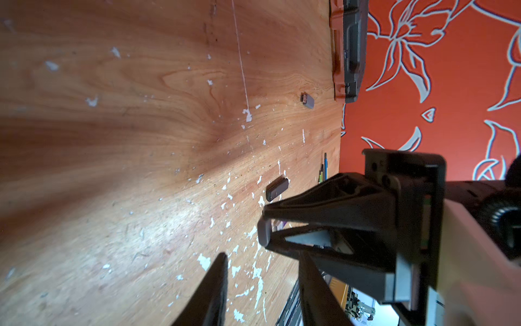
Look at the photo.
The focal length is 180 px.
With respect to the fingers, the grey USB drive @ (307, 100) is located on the right.
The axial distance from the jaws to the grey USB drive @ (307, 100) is 27.3 cm.
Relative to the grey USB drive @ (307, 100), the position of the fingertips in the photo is lower.
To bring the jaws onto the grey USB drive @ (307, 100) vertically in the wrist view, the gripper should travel 2.6 cm up.
